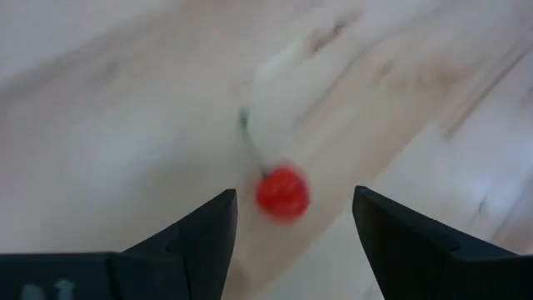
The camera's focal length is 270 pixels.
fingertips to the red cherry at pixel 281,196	0.2 in
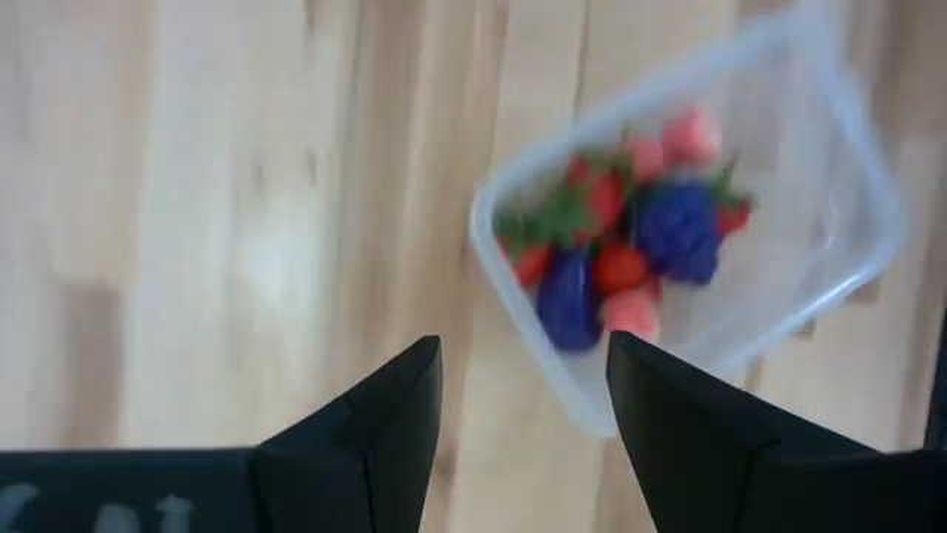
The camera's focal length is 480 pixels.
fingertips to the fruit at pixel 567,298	5.2 in
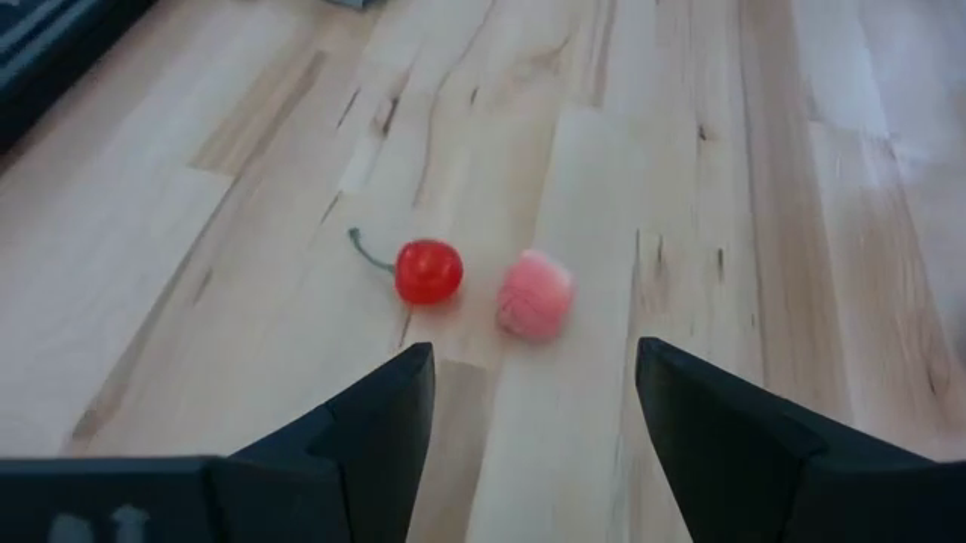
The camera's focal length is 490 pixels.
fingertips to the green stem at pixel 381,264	4.1 in
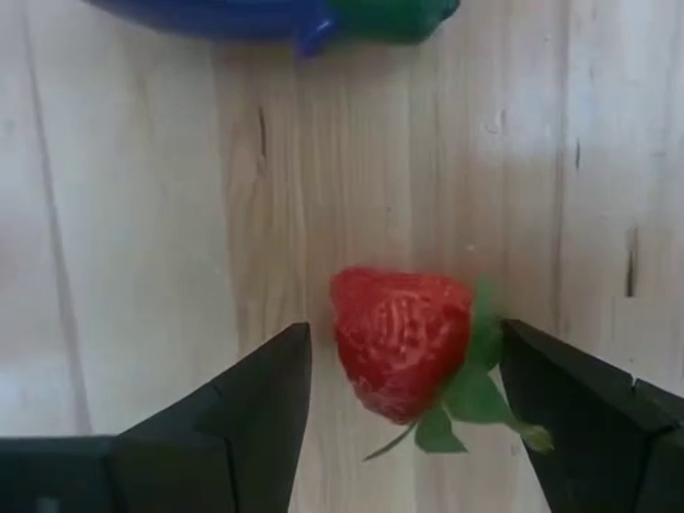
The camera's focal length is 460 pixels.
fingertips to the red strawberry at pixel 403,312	0.8 in
